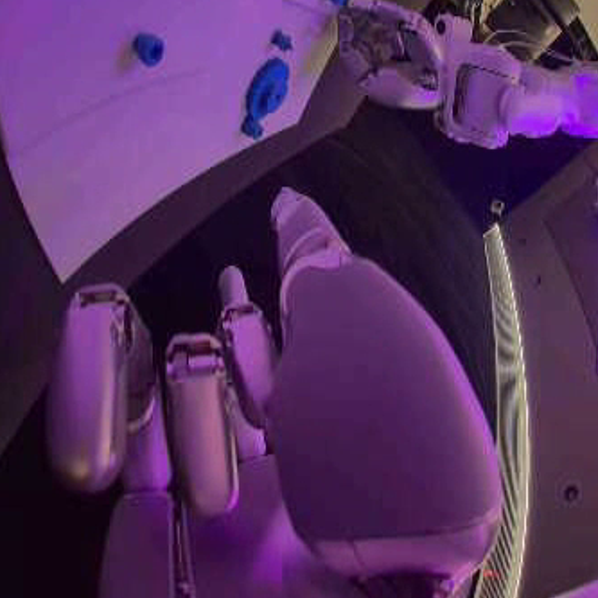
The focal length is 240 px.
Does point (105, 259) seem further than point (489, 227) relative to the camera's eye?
No

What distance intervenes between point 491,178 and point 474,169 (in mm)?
205

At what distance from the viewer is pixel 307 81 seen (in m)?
0.305

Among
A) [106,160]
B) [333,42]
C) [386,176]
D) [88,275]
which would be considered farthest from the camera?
[386,176]

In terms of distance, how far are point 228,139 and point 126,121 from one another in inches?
5.73

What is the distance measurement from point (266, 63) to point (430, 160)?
8.156 feet

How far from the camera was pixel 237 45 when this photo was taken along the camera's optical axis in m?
0.155

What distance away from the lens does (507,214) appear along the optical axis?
195.6cm

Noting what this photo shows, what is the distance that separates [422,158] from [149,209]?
2446mm

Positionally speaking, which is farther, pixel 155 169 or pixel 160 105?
pixel 155 169

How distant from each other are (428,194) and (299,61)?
1873 mm

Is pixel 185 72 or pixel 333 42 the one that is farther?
pixel 333 42

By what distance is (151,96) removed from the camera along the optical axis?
0.405 ft

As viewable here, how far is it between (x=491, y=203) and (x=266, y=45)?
280.3cm

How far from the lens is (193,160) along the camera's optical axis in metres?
0.221

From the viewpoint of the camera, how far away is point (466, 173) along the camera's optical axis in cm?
199.8

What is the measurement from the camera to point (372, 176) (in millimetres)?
1426

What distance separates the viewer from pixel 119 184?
149mm

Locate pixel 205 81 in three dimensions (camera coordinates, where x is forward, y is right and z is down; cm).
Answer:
(15.8, -7.5, -14.0)

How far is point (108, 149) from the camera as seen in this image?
0.120 metres

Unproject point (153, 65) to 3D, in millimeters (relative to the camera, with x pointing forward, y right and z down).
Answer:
(105, -88, -113)

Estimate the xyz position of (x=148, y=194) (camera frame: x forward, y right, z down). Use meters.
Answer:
(0.191, -0.139, -0.078)

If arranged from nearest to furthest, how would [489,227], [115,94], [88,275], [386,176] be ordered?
1. [115,94]
2. [88,275]
3. [386,176]
4. [489,227]
